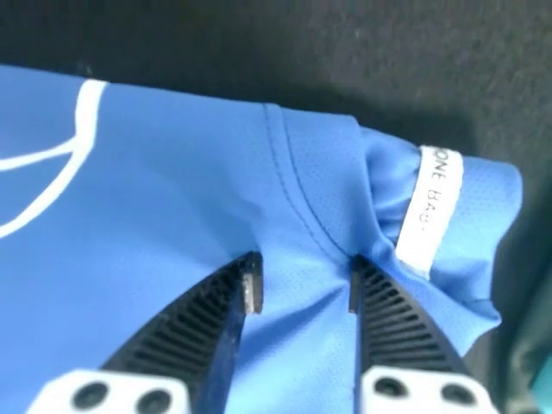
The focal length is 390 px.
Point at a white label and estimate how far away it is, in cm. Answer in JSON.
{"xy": [434, 177], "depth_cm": 12.1}
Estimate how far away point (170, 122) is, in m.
0.124
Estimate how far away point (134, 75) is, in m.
0.121
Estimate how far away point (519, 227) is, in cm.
13.5
